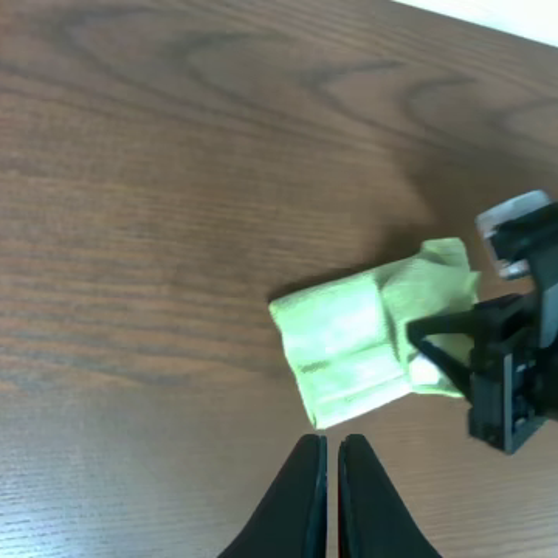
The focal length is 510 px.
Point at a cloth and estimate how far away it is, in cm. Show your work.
Pixel: (358, 365)
Edges: (365, 271), (411, 392)
Apparent span = √((411 − 365)² + (392 − 271)²) = 129 px
True span ≈ 10.5 cm
Distance = focal length × true span ÷ apparent span = 510 × 10.5 ÷ 129 = 41.5 cm
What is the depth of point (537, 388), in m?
0.27
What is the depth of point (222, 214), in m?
0.39
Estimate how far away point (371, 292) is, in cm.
39.9
